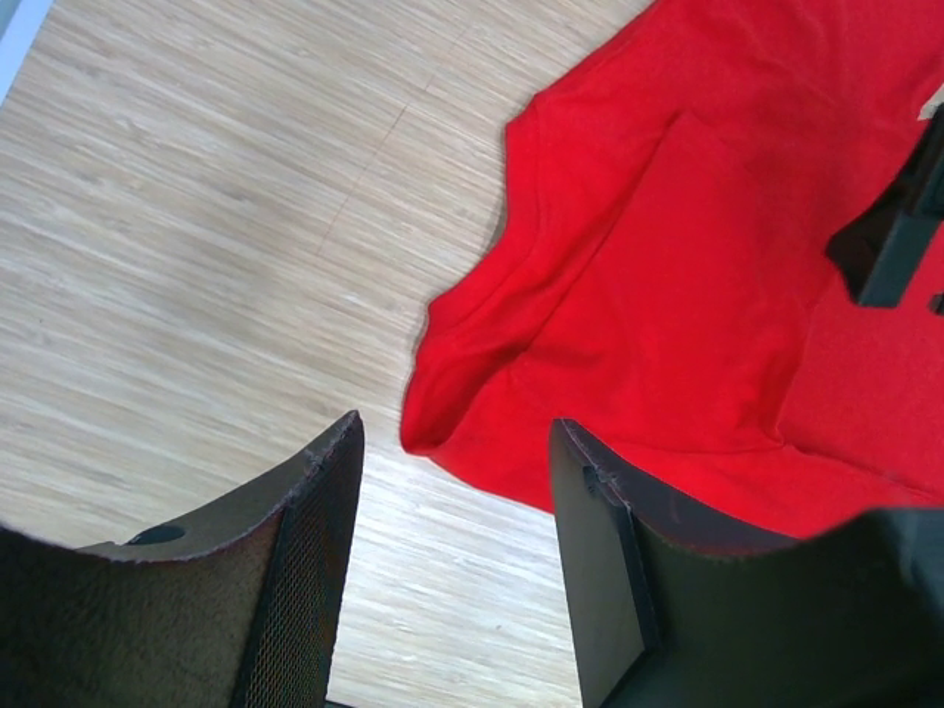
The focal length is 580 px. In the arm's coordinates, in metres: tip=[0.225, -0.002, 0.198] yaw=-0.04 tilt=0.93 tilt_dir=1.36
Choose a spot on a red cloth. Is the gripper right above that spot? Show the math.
Red cloth: at (657, 301)
Spot straight below the gripper: (388, 397)
Offset right in the image ≈ 0.168 m
Offset up in the image ≈ 0.060 m
Image right, in the arm's axes = (cos(yaw), sin(yaw)) = (cos(-0.04), sin(-0.04)) = (0.999, -0.040)
Image up, in the arm's axes = (-sin(yaw), cos(yaw)) = (0.040, 0.999)
Move = offset right × image right + offset up × image up = 0.168 × (0.999, -0.040) + 0.060 × (0.040, 0.999) = (0.170, 0.053) m
Target = tip + move = (0.225, -0.002) + (0.170, 0.053) = (0.395, 0.051) m
Distance to move = √(0.170² + 0.053²) = 0.178 m
Lined up (within 0.02 m)? 0.178 ≥ 0.02, so no
